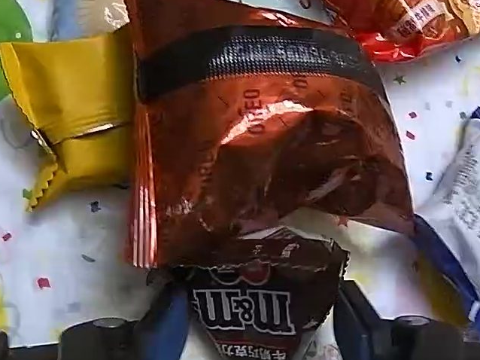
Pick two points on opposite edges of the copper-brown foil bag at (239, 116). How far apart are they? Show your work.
Real size ≈ 7.1 cm
Opposite edges: (133, 121), (389, 111)
Apparent size = √((389 - 133)² + (121 - 111)²) = 256 px
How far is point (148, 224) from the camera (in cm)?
13.0
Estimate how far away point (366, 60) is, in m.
0.163
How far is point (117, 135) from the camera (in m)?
0.161
